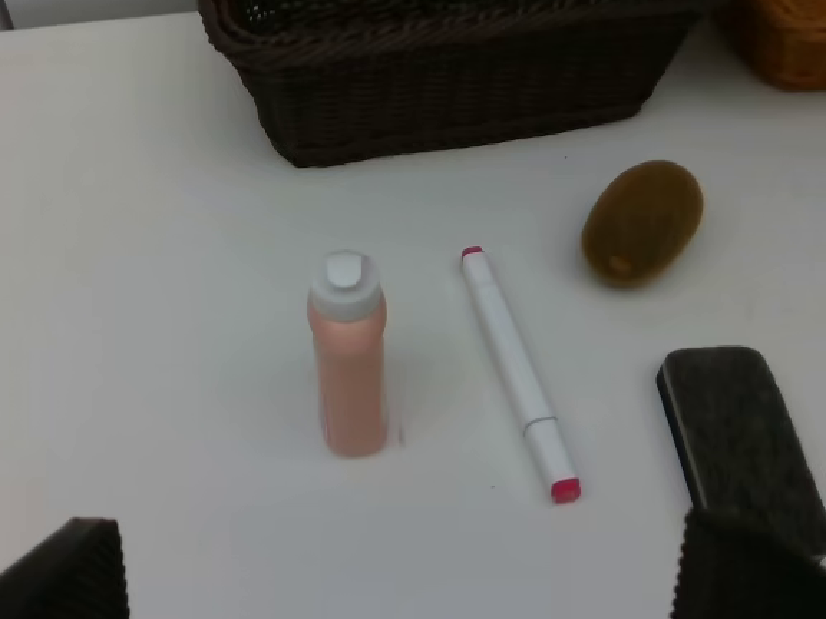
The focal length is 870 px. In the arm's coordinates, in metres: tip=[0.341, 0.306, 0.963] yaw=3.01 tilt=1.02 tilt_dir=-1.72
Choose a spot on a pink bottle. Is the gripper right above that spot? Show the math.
Pink bottle: pixel (346, 310)
Spot straight below the gripper: below the image
Gap right in the image ≈ -0.009 m
Gap up in the image ≈ 0.161 m
Image right, in the arm's axes = (cos(yaw), sin(yaw)) = (cos(3.01), sin(3.01)) = (-0.991, 0.131)
Image up, in the arm's axes = (-sin(yaw), cos(yaw)) = (-0.131, -0.991)
Move = gap right × image right + gap up × image up = -0.009 × (-0.991, 0.131) + 0.161 × (-0.131, -0.991) = (-0.012, -0.161) m
New position = tip + move = (0.341, 0.306) + (-0.012, -0.161) = (0.329, 0.145) m
Distance to move = √((-0.012)² + (-0.161)²) = 0.161 m
Lined up (within 0.02 m)? 0.161 ≥ 0.02, so no
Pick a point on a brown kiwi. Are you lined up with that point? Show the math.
Brown kiwi: pixel (643, 221)
Spot straight below the gripper: below the image
Gap right in the image ≈ 0.147 m
Gap up in the image ≈ 0.267 m
Image right, in the arm's axes = (cos(yaw), sin(yaw)) = (cos(3.01), sin(3.01)) = (-0.991, 0.131)
Image up, in the arm's axes = (-sin(yaw), cos(yaw)) = (-0.131, -0.991)
Move = gap right × image right + gap up × image up = 0.147 × (-0.991, 0.131) + 0.267 × (-0.131, -0.991) = (-0.181, -0.245) m
New position = tip + move = (0.341, 0.306) + (-0.181, -0.245) = (0.160, 0.061) m
Distance to move = √((-0.181)² + (-0.245)²) = 0.305 m
Lined up (within 0.02 m)? 0.305 ≥ 0.02, so no
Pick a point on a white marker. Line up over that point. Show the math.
White marker: pixel (531, 407)
Spot straight below the gripper: below the image
Gap right in the image ≈ 0.083 m
Gap up in the image ≈ 0.169 m
Image right, in the arm's axes = (cos(yaw), sin(yaw)) = (cos(3.01), sin(3.01)) = (-0.991, 0.131)
Image up, in the arm's axes = (-sin(yaw), cos(yaw)) = (-0.131, -0.991)
Move = gap right × image right + gap up × image up = 0.083 × (-0.991, 0.131) + 0.169 × (-0.131, -0.991) = (-0.104, -0.157) m
New position = tip + move = (0.341, 0.306) + (-0.104, -0.157) = (0.237, 0.149) m
Distance to move = √((-0.104)² + (-0.157)²) = 0.188 m
Already lined up (within 0.02 m)? 0.188 ≥ 0.02, so no
